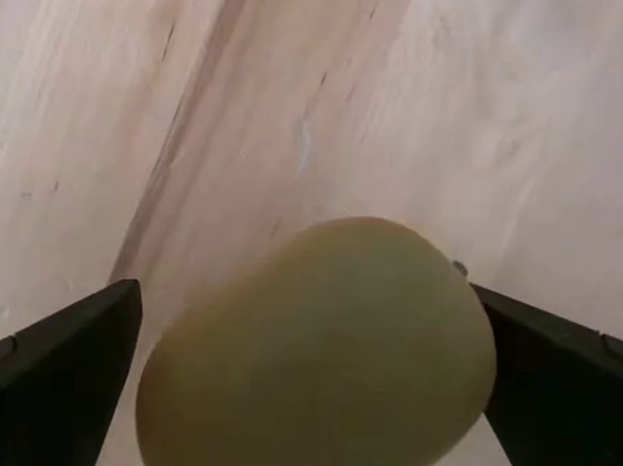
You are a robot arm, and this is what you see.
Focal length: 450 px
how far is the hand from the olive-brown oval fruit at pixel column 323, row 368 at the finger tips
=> Close to 3.0 centimetres.
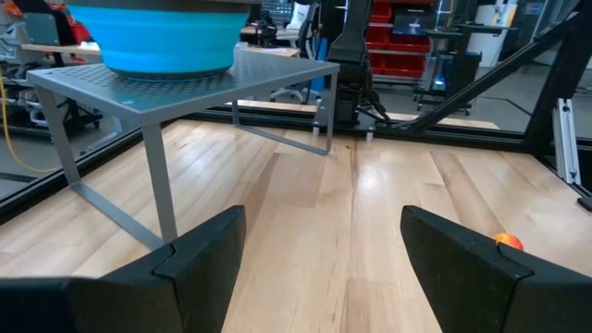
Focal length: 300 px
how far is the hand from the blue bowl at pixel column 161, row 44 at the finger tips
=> Close to 25.4 centimetres.
